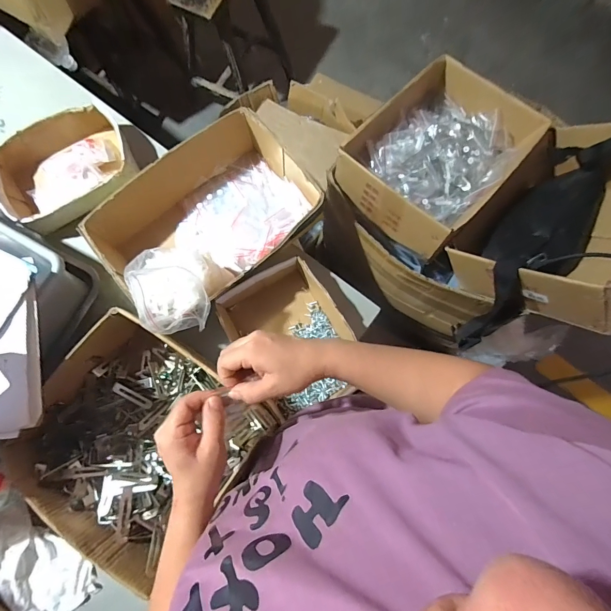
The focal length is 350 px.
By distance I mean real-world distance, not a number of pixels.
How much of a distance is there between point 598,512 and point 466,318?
0.543m

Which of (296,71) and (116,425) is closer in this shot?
(116,425)

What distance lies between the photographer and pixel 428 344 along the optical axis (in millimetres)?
926

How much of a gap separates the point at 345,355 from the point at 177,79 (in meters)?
1.578

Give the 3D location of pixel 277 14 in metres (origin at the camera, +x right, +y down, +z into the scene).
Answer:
(-0.108, -1.116, 1.355)

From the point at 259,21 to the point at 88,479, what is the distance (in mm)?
1618

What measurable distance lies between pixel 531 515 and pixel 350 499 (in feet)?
0.364

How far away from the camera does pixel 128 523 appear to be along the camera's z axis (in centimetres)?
50.3

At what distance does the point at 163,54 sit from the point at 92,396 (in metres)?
1.402

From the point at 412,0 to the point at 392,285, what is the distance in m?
1.892

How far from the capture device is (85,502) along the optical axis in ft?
1.639

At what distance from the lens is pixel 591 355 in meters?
1.318

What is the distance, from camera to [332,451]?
0.289 m

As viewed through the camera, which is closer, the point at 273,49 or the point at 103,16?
the point at 103,16

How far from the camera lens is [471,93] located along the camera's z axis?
2.206ft

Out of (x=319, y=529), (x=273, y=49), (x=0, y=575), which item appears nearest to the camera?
(x=319, y=529)

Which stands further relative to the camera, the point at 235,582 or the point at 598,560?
the point at 235,582

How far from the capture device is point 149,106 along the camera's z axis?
1.566 metres

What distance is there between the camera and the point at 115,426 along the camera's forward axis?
574 mm

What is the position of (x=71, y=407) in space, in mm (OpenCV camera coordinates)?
(-373, 162, 563)

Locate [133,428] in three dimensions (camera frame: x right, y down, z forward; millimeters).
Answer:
(-276, 198, 567)

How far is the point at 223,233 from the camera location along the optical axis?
0.655 meters

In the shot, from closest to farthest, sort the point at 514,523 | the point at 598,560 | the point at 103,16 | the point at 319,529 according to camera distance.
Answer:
the point at 598,560 → the point at 514,523 → the point at 319,529 → the point at 103,16
